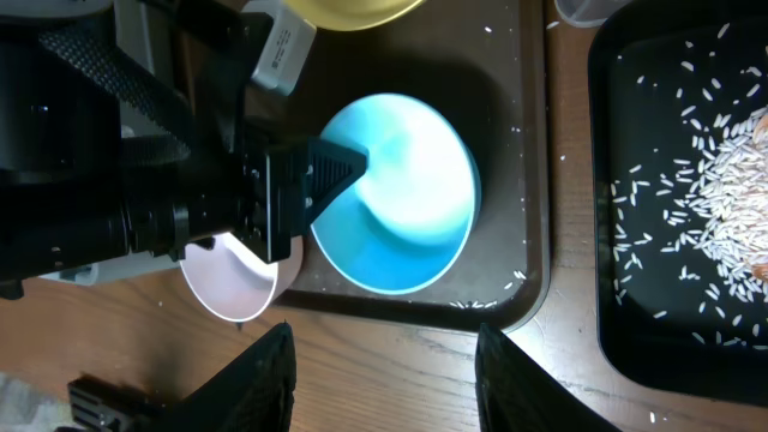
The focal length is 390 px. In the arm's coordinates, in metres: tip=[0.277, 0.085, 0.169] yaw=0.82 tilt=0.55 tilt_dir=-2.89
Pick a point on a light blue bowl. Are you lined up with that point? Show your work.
Light blue bowl: pixel (393, 228)
Going straight down, the gripper lands at: (508, 235)
Gap right in the image ≈ -0.077 m
Gap up in the image ≈ -0.001 m
Image right, in the arm's axes = (cos(yaw), sin(yaw)) = (cos(0.82), sin(0.82)) = (0.682, 0.731)
Image up, in the arm's axes = (-sin(yaw), cos(yaw)) = (-0.731, 0.682)
Move = gap right × image right + gap up × image up = -0.077 × (0.682, 0.731) + (-0.001) × (-0.731, 0.682) = (-0.052, -0.057) m
New position = tip + move = (0.277, 0.085) + (-0.052, -0.057) = (0.225, 0.028) m
Distance to move = √((-0.052)² + (-0.057)²) = 0.077 m
Lined up (within 0.02 m)? 0.077 ≥ 0.02, so no
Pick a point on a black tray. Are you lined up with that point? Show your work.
Black tray: pixel (652, 348)
Going straight down, the gripper lands at: (508, 235)
Gap right in the image ≈ 0.082 m
Gap up in the image ≈ -0.057 m
Image right, in the arm's axes = (cos(yaw), sin(yaw)) = (cos(0.82), sin(0.82)) = (0.682, 0.731)
Image up, in the arm's axes = (-sin(yaw), cos(yaw)) = (-0.731, 0.682)
Move = gap right × image right + gap up × image up = 0.082 × (0.682, 0.731) + (-0.057) × (-0.731, 0.682) = (0.098, 0.021) m
New position = tip + move = (0.277, 0.085) + (0.098, 0.021) = (0.375, 0.106) m
Distance to move = √(0.098² + 0.021²) = 0.100 m
Lined up (within 0.02 m)? 0.100 ≥ 0.02, so no
